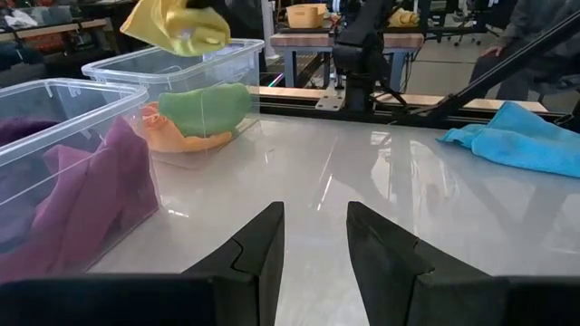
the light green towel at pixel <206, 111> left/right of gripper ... left
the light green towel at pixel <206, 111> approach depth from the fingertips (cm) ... 36
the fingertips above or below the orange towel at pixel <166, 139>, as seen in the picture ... below
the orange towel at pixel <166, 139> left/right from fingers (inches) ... left 8
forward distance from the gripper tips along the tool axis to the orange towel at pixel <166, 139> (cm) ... 34
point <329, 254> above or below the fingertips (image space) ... below
